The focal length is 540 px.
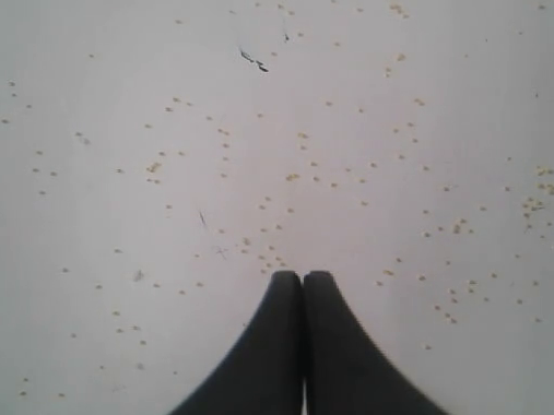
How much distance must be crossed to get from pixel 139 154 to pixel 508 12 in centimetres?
16.3

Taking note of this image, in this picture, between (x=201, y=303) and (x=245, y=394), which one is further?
(x=201, y=303)

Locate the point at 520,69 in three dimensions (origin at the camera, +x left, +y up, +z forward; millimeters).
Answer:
(-98, 55, 211)

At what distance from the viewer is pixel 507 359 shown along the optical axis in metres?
0.219

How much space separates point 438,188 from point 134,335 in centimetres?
14.1

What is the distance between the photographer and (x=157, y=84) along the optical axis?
22.7 cm

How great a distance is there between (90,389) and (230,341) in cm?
6.3

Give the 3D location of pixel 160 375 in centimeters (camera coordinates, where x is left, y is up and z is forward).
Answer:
(4.9, -7.0, 23.5)

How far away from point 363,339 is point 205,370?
0.516ft

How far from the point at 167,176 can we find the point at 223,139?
28mm

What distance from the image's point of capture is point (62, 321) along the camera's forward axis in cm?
23.7

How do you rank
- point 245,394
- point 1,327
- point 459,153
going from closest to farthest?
1. point 245,394
2. point 459,153
3. point 1,327

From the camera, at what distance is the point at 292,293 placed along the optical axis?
0.344 ft

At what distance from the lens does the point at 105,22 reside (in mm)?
228

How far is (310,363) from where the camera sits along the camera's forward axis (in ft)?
0.283

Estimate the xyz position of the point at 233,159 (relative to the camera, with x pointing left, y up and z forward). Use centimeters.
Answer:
(1.8, 2.0, 22.5)

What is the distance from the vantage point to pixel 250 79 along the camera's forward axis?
0.730ft

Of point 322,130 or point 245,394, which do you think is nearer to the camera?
point 245,394

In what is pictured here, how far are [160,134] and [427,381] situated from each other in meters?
0.150

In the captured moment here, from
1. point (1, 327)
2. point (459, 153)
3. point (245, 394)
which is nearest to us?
point (245, 394)

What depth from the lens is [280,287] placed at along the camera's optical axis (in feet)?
0.354

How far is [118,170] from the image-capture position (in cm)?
23.1

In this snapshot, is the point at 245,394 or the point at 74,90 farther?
the point at 74,90
